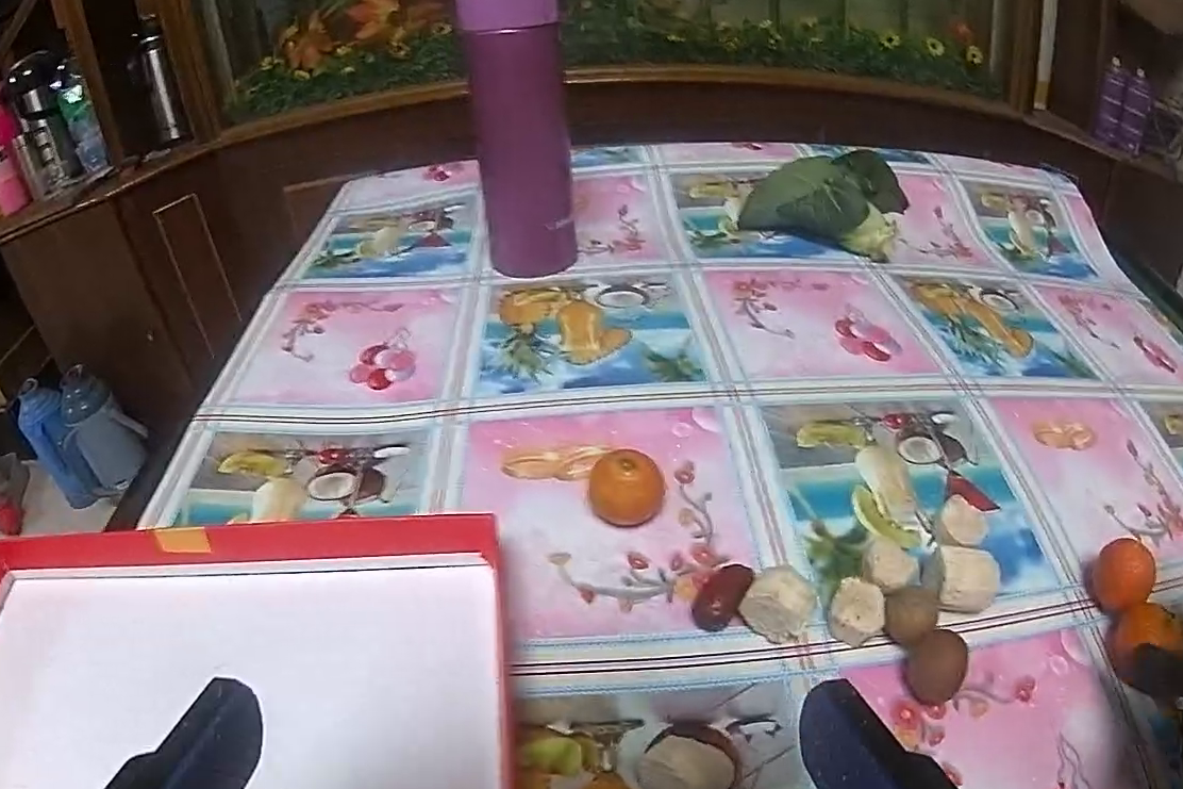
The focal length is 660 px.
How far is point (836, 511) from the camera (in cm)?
26.7
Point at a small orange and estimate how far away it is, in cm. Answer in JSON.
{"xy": [629, 488], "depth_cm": 26.0}
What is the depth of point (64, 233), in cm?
110.9
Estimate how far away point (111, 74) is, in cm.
101.7
